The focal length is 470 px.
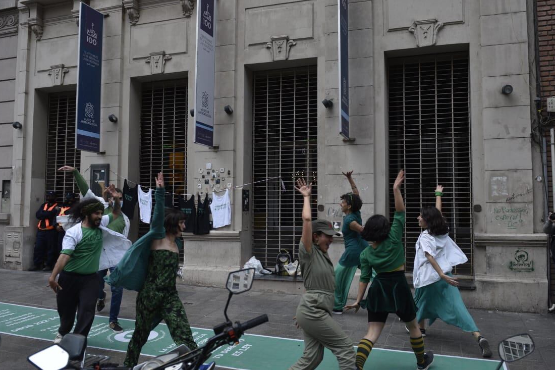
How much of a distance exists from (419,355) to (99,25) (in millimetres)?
11135

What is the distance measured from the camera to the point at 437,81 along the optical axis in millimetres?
10069

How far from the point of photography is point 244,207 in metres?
10.9

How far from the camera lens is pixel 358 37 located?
398 inches

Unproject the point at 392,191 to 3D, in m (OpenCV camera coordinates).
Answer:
(2.49, 0.13, 10.19)

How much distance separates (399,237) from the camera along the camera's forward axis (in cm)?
522

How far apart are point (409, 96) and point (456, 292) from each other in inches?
209

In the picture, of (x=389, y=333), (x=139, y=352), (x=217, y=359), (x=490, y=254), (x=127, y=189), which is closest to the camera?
(x=139, y=352)

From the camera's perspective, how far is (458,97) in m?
9.92

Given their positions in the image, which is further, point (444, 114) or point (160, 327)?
point (444, 114)

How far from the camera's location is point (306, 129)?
1105 cm

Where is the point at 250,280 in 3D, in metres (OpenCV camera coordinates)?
(-0.18, 0.63, 3.15)

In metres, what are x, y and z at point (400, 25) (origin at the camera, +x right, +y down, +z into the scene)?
(2.59, -3.36, 9.86)

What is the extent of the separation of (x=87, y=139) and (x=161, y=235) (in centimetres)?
774

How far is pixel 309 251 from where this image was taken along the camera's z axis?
4531mm

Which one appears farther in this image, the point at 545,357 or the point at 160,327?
the point at 160,327

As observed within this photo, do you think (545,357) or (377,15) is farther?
(377,15)

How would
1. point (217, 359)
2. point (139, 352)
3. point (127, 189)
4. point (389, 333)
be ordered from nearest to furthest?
point (139, 352) < point (217, 359) < point (389, 333) < point (127, 189)

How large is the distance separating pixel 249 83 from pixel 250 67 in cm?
37

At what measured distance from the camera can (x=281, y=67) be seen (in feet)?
36.8

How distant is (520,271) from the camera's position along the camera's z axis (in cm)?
854

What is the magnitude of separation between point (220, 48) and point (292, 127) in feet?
8.31

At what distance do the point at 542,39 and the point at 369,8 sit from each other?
11.4 feet
